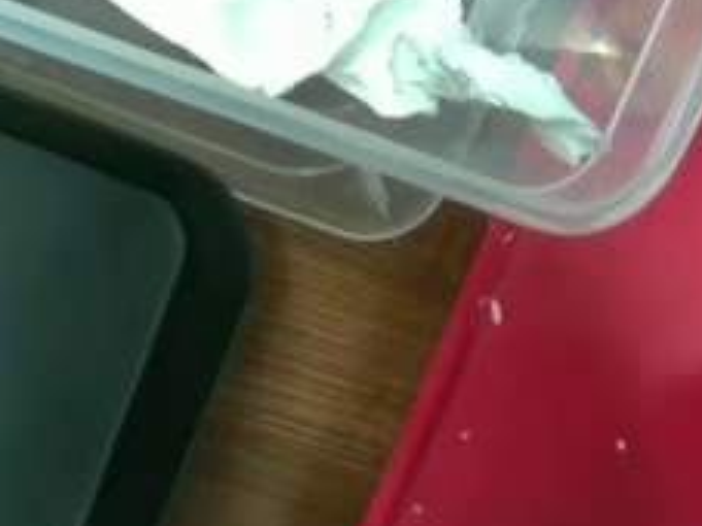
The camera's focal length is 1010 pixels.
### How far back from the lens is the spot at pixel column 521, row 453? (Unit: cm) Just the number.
28.7

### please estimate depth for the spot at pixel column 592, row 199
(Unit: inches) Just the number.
6.6

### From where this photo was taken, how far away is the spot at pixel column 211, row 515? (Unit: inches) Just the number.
10.5

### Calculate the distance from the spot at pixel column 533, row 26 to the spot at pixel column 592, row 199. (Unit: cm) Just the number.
10.3

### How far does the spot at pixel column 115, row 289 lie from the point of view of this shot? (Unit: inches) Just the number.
9.8

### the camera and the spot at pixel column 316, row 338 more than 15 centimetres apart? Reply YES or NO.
YES

